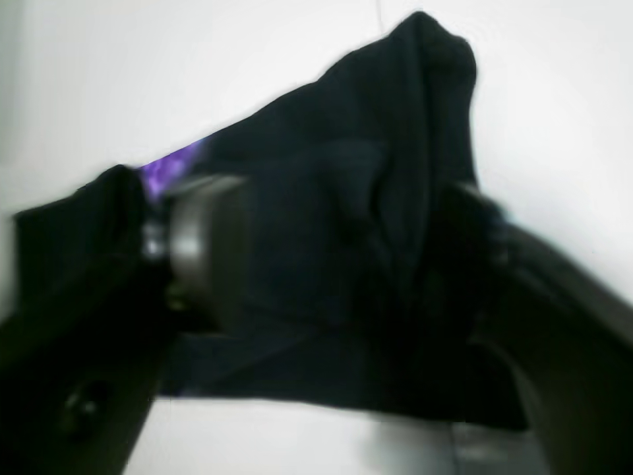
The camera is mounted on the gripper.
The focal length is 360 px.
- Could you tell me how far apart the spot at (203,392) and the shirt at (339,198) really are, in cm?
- Somewhere around 17.9 cm.
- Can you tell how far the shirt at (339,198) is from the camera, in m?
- Estimated at 0.230 m.
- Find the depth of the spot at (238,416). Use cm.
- Maybe 27.4 cm.
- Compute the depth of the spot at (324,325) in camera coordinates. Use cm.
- The spot at (324,325) sits about 23.3 cm away.
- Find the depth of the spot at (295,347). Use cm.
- Roughly 24.2 cm.
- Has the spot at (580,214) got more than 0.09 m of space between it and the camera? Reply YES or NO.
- YES.
